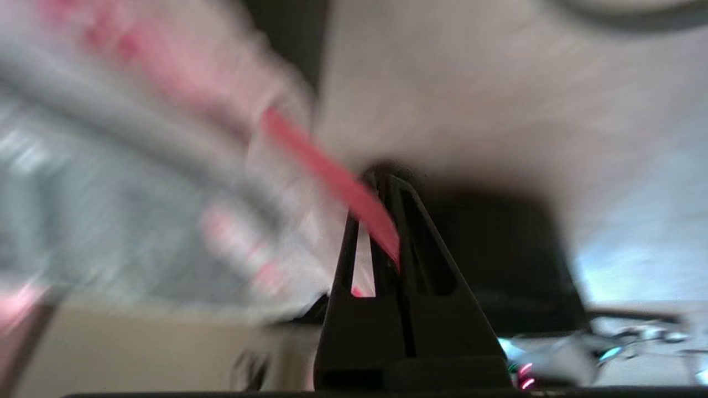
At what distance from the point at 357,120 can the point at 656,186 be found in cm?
44.4

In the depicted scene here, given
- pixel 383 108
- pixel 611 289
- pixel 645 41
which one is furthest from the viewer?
pixel 611 289

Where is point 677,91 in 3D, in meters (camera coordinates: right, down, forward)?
(0.334, -0.113, 0.358)

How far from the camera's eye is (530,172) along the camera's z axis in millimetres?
512

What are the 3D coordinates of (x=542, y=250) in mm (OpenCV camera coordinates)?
(272, 70, 504)

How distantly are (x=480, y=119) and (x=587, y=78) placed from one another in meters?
0.12

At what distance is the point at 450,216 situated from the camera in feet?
1.76

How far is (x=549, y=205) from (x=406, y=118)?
0.32m

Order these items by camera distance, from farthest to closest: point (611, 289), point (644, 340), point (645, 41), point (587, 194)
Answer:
1. point (644, 340)
2. point (611, 289)
3. point (587, 194)
4. point (645, 41)

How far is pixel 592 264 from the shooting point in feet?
2.54

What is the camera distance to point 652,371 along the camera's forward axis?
124.3cm

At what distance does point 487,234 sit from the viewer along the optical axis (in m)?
0.51

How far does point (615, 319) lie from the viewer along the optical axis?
3.421 ft

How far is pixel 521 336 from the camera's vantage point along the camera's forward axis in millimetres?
375

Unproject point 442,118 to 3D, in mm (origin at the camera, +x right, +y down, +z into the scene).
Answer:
(110, -102, 435)

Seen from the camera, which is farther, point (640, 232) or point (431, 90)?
point (640, 232)

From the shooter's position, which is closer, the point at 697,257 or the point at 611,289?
the point at 697,257

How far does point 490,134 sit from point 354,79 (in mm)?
192

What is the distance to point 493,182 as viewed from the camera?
1.799ft

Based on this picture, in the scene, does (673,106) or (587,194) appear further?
(587,194)

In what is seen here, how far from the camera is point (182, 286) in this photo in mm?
266

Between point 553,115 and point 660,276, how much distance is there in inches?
24.98

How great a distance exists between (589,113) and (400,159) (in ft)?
0.78
